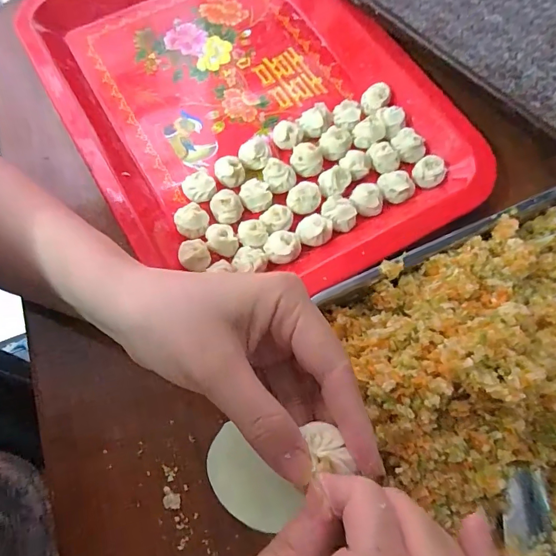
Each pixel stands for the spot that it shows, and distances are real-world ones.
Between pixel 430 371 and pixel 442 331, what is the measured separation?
28mm

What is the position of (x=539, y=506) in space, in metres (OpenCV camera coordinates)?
(0.140, 0.126, 0.229)

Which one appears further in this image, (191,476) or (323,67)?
(323,67)

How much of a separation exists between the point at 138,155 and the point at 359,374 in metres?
0.247

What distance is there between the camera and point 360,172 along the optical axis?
0.335 metres

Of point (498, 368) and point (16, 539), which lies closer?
point (498, 368)

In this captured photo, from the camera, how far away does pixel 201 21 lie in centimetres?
41.1

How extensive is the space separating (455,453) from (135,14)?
0.459 meters

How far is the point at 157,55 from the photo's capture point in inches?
15.44

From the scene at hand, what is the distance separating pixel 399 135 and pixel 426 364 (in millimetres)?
199

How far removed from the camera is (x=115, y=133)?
1.135 ft

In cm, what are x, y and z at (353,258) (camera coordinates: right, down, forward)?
(5.0, -1.1, 29.7)

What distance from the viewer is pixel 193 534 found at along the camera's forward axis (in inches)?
9.30

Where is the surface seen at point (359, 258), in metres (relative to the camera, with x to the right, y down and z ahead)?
(0.054, -0.011, 0.296)

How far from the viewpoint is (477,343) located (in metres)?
0.232

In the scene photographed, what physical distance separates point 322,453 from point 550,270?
21.6cm

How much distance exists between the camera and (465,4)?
412mm

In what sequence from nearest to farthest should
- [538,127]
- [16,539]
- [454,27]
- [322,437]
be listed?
[322,437], [16,539], [538,127], [454,27]

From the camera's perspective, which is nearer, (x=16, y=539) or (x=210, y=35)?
(x=16, y=539)

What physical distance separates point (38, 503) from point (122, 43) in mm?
414

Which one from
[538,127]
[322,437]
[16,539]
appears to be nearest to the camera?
[322,437]

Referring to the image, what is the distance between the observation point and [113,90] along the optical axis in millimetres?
370

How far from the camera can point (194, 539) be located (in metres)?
0.236
